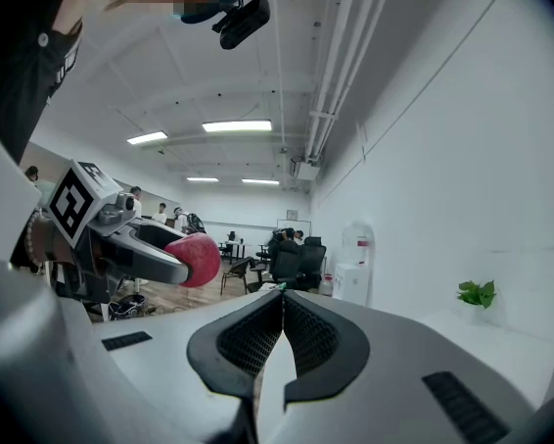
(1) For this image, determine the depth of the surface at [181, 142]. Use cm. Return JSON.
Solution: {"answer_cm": 340.7}
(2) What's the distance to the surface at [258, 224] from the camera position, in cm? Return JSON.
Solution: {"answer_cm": 516.4}
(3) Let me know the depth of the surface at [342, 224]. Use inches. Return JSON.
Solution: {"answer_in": 90.1}
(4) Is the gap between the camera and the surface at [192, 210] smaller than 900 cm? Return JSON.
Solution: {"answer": true}
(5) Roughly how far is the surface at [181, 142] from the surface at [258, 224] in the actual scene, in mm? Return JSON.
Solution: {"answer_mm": 3498}
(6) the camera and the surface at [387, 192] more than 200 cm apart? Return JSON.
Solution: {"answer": false}
